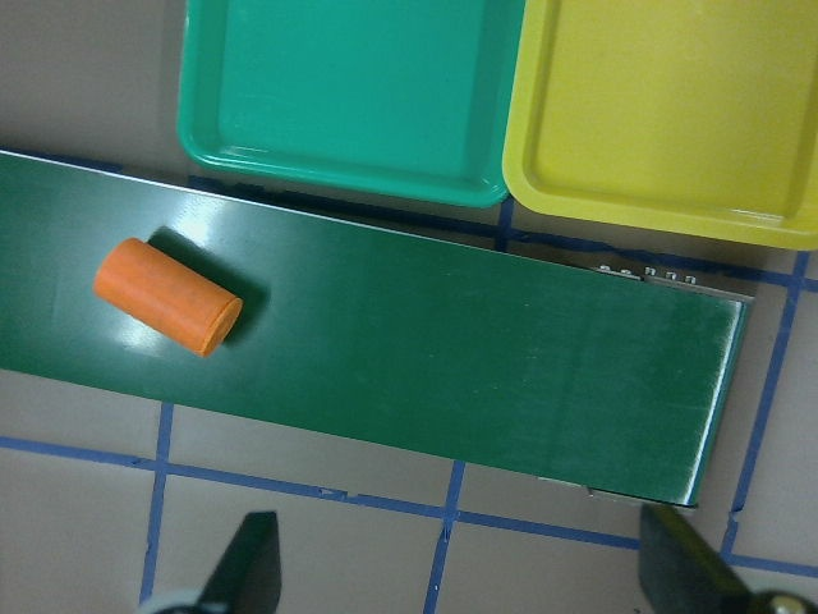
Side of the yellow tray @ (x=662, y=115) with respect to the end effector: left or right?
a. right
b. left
a
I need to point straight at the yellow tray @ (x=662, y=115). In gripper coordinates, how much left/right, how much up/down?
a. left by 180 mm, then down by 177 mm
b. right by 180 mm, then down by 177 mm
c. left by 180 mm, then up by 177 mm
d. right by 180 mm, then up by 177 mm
d
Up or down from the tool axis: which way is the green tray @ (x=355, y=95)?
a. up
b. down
a
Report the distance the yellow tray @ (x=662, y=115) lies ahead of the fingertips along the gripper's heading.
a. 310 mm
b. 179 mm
a
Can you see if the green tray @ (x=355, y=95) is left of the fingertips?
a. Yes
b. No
a
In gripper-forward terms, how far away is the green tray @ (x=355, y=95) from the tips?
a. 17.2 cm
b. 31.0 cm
b
